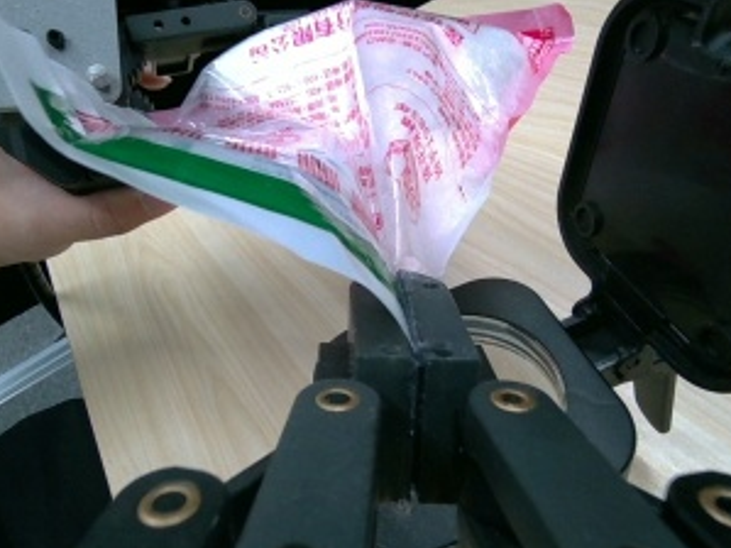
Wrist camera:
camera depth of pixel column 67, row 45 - 145 mm
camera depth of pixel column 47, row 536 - 317 mm
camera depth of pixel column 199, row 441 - 256 mm
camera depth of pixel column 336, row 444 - 63 mm
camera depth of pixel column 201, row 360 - 294 mm
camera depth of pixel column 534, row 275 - 278 mm
